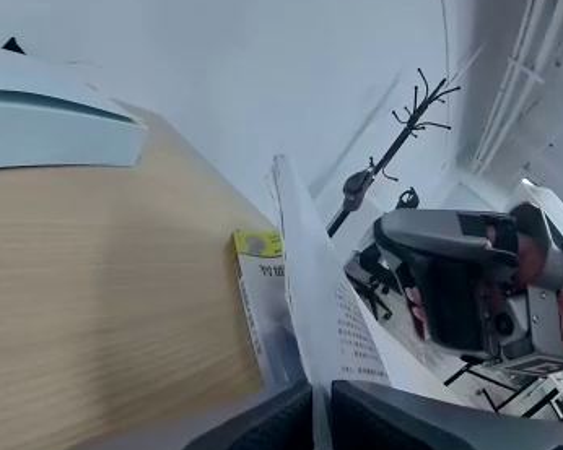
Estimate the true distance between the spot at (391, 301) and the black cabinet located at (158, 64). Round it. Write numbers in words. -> Not in the image
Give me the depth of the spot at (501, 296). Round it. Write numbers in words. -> Thirteen centimetres
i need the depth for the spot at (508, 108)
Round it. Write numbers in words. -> Two hundred one centimetres
